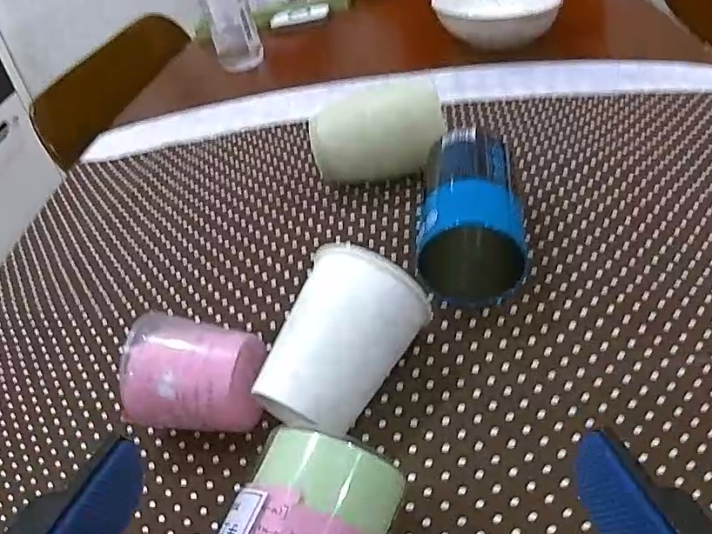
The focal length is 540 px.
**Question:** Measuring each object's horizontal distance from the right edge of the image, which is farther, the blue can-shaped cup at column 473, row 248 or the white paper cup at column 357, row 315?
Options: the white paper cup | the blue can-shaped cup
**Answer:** the white paper cup

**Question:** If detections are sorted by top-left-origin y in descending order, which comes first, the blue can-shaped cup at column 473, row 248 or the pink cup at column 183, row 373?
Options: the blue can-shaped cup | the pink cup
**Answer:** the pink cup

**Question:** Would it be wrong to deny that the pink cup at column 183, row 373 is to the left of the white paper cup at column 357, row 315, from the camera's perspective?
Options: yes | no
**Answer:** yes

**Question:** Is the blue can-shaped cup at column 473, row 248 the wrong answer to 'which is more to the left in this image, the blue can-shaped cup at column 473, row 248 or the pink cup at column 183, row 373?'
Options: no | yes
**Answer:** yes

